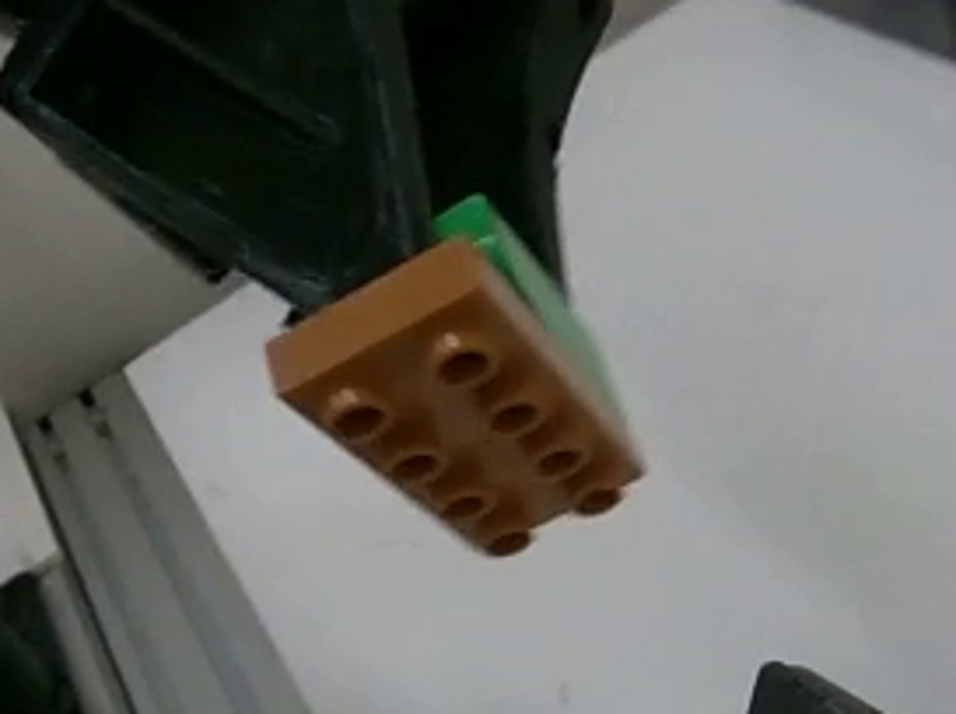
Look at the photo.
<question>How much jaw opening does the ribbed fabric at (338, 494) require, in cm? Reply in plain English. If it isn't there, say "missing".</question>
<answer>missing</answer>
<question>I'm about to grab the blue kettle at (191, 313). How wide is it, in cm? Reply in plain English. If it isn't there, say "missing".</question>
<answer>missing</answer>
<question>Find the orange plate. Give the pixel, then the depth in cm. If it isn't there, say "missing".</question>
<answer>(456, 425), 19.3 cm</answer>
